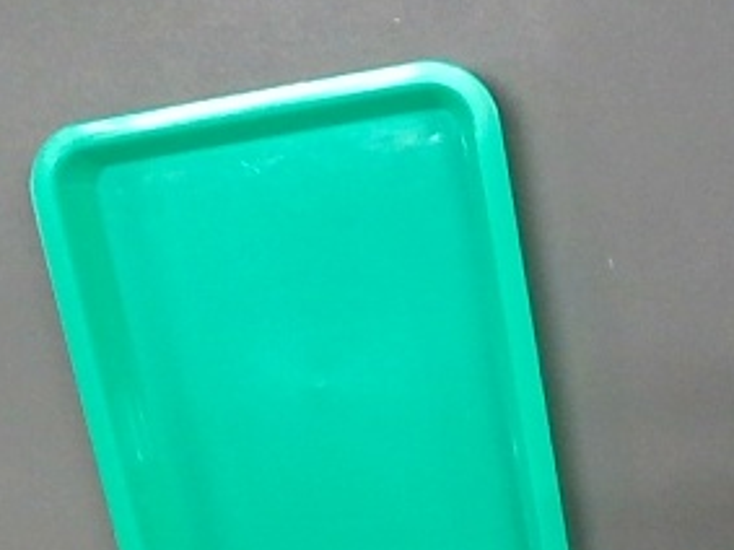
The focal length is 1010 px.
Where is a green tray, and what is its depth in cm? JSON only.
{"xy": [289, 284], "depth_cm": 57.7}
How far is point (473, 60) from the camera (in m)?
0.543
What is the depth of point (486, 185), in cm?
52.6
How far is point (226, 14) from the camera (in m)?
0.550
